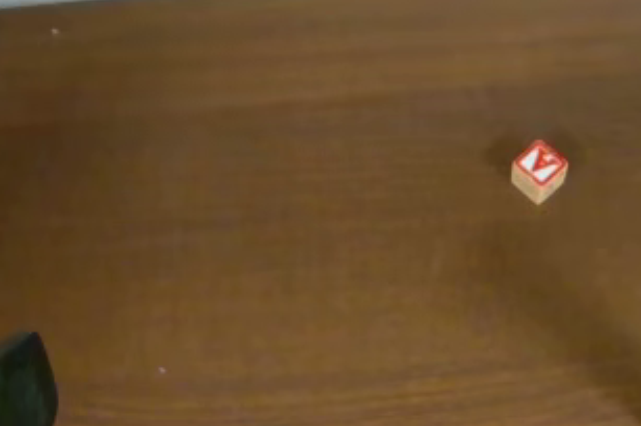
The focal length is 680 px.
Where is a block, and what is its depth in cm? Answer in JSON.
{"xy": [539, 172], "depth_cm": 50.3}
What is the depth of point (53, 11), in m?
0.689
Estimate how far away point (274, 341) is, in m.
0.484
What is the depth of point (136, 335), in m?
0.496
